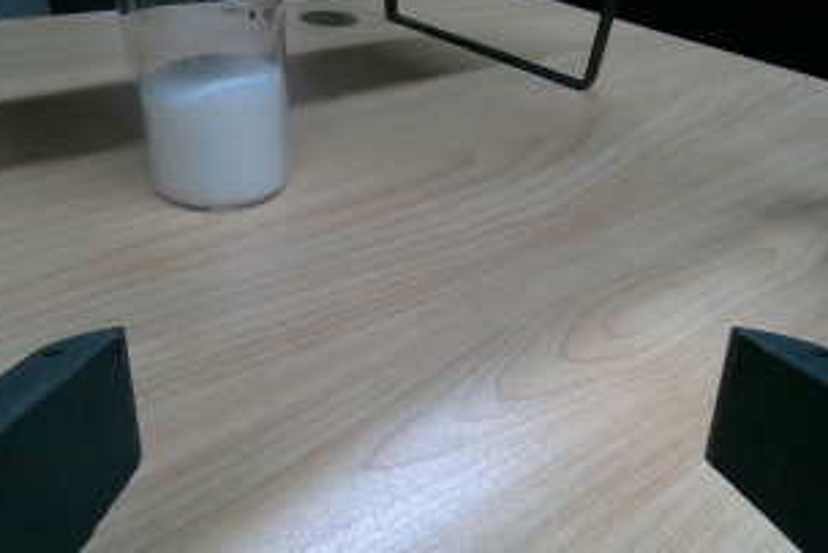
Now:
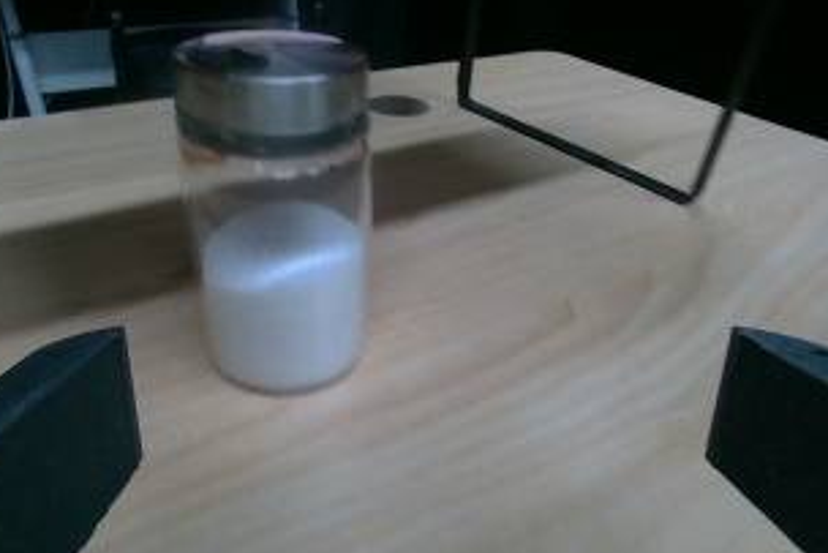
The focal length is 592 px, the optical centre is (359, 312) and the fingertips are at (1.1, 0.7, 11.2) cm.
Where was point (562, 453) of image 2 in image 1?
[451, 243]
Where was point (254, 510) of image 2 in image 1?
[191, 280]
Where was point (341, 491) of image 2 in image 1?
[265, 269]
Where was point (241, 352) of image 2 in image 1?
[180, 173]
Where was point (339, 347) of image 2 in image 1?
[262, 165]
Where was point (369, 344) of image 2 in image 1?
[291, 179]
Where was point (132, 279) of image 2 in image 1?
[82, 138]
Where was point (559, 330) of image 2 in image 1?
[458, 171]
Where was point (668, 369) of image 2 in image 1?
[546, 194]
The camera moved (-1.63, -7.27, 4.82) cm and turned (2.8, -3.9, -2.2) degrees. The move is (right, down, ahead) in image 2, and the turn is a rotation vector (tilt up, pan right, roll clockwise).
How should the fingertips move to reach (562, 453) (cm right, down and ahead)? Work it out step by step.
Same point in image 1: (451, 243)
Lens distortion: small
With the camera's turn undone = (451, 243) rotated by (-2.8, 3.9, 2.2) degrees = (494, 276)
Shift in y = 276 - 453 = -177 px
Pixels from centre = 276 - 312 = -36 px
Depth = (focal length · move down - pixels from centre · move ahead) / shift = (592 · (-7.27) - (-36) · 4.82) / (-177) = (-4303.84 - (-173.52)) / (-177) = -4130.32 / (-177) = 23.3 cm
Right of the camera = (x - centre x) · depth / focal length = (562 - 359) · 23.3 / 592 = 8.0 cm
Down from the camera = (y - centre y) · depth / focal length = (453 - 312) · 23.3 / 592 = 5.5 cm
Offset = (right, down, depth) - fingertips = (8.0, 5.5, 23.3) - (1.1, 0.7, 11.2) = (6.9, 4.8, 12.1) cm
Between the fingers? no
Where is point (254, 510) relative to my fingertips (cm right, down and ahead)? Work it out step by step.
Same point in image 1: (191, 280)
Lens distortion: small
With the camera's turn undone = (191, 280) rotated by (-2.8, 3.9, 2.2) degrees = (235, 304)
Shift in y = 304 - 510 = -206 px
Pixels from centre = 304 - 312 = -8 px
Depth = (focal length · move down - pixels from centre · move ahead) / shift = (592 · (-7.27) - (-8) · 4.82) / (-206) = (-4303.84 - (-38.56)) / (-206) = -4265.28 / (-206) = 20.7 cm
Right of the camera = (x - centre x) · depth / focal length = (254 - 359) · 20.7 / 592 = -3.7 cm
Down from the camera = (y - centre y) · depth / focal length = (510 - 312) · 20.7 / 592 = 6.9 cm
Offset = (right, down, depth) - fingertips = (-3.7, 6.9, 20.7) - (1.1, 0.7, 11.2) = (-4.8, 6.2, 9.5) cm
Between the fingers? no
